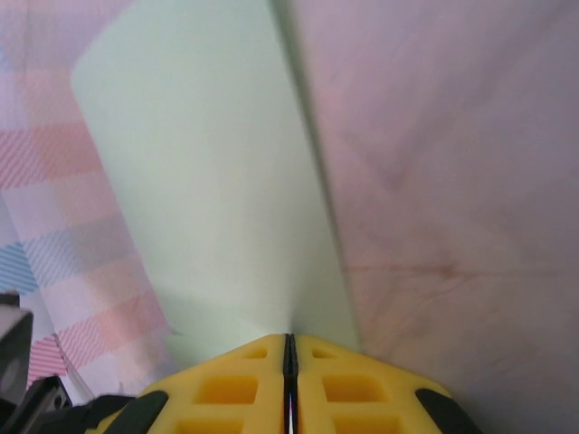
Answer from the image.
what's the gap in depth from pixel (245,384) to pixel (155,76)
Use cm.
3.3

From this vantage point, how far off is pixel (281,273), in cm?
8.9

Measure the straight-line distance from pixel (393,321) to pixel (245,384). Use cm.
3.2

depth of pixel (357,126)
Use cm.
6.1

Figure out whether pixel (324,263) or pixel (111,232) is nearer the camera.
pixel (324,263)

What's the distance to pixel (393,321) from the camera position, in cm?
6.8

